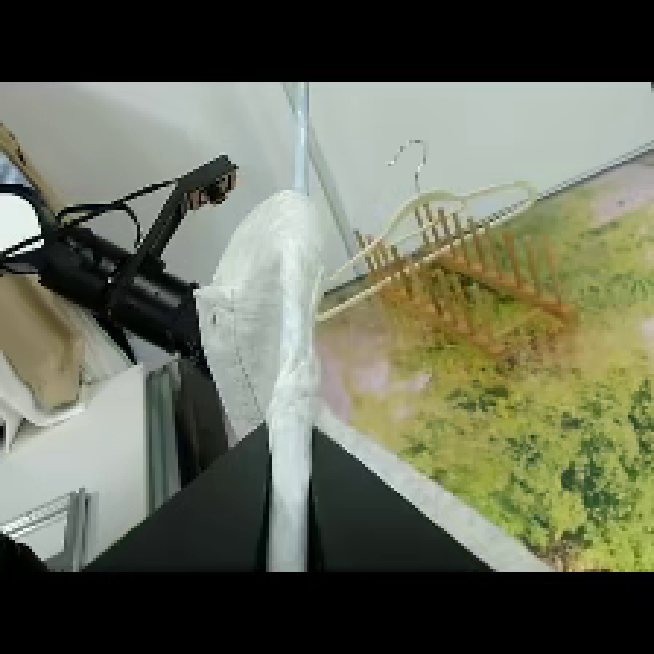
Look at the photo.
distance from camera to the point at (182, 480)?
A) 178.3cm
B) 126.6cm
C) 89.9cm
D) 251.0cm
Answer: C)
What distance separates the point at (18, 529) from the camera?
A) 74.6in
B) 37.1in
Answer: B)
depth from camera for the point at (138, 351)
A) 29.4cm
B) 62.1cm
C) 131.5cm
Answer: C)
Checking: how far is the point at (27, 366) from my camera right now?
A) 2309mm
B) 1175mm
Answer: B)
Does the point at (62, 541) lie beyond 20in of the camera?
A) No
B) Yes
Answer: B)
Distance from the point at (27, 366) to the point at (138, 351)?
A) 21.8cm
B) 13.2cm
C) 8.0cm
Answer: A)
